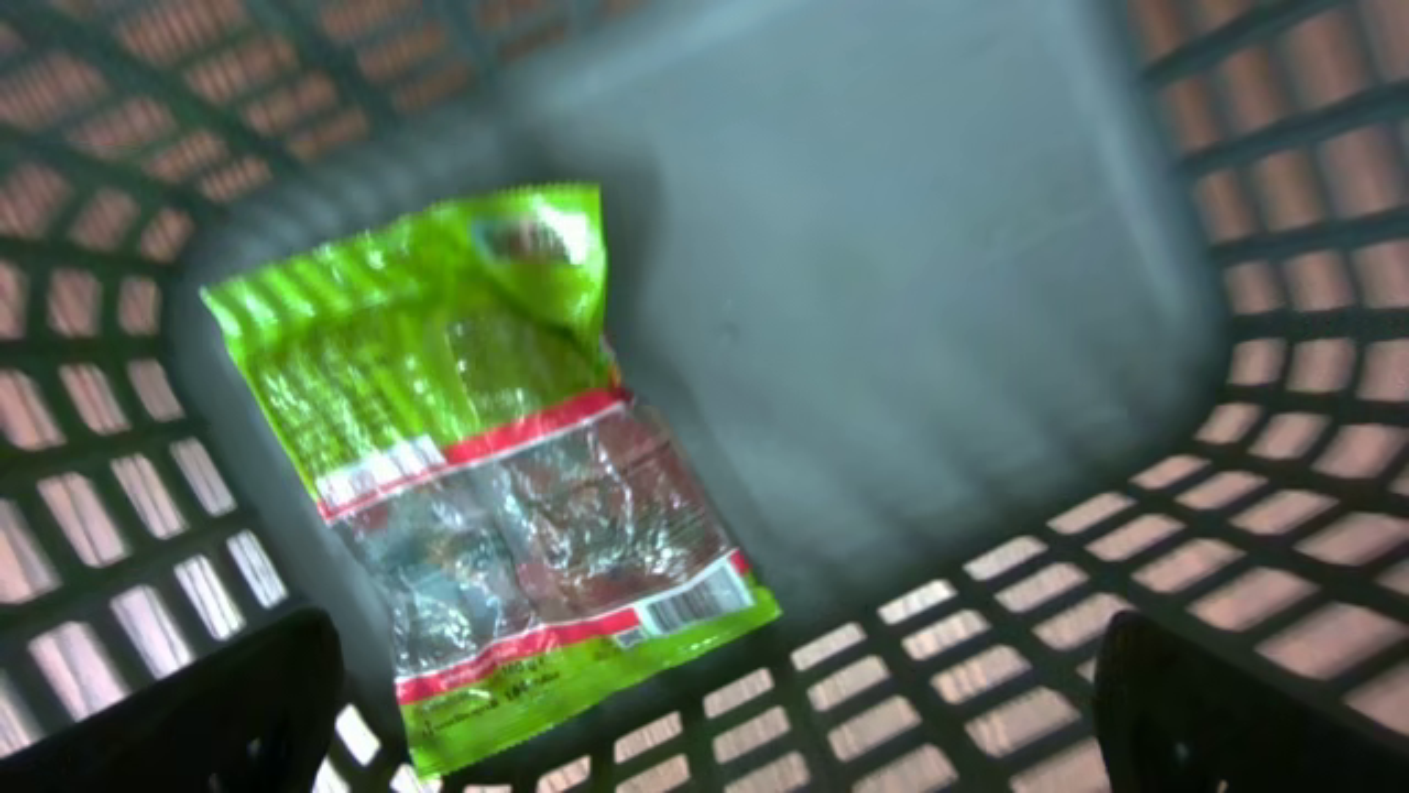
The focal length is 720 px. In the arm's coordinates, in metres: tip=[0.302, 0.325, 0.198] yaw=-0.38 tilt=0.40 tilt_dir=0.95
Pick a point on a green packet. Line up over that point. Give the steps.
Green packet: pixel (500, 483)
Spot straight below the gripper: (660, 466)
Gap right in the image: about -0.053 m
Gap up in the image: about -0.006 m
Image right, in the arm's axes = (cos(yaw), sin(yaw)) = (cos(-0.38), sin(-0.38)) = (0.929, -0.371)
Image up, in the arm's axes = (-sin(yaw), cos(yaw)) = (0.371, 0.929)
Move = gap right * image right + gap up * image up = -0.053 * (0.929, -0.371) + (-0.006) * (0.371, 0.929) = (-0.051, 0.014) m
New position = tip + move = (0.302, 0.325) + (-0.051, 0.014) = (0.251, 0.339) m
Distance to move = sqrt((-0.051)^2 + 0.014^2) = 0.053 m
Lined up before moving (within 0.02 m)? 0.053 >= 0.02, so no
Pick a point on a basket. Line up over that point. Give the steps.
Basket: pixel (1009, 227)
Spot straight below the gripper: (660, 466)
Gap right in the image: about 0.132 m
Gap up in the image: about 0.087 m
Image right, in the arm's axes = (cos(yaw), sin(yaw)) = (cos(-0.38), sin(-0.38)) = (0.929, -0.371)
Image up, in the arm's axes = (-sin(yaw), cos(yaw)) = (0.371, 0.929)
Move = gap right * image right + gap up * image up = 0.132 * (0.929, -0.371) + 0.087 * (0.371, 0.929) = (0.155, 0.032) m
New position = tip + move = (0.302, 0.325) + (0.155, 0.032) = (0.457, 0.357) m
Distance to move = sqrt(0.155^2 + 0.032^2) = 0.158 m
Lined up before moving (within 0.02 m)? 0.158 >= 0.02, so no
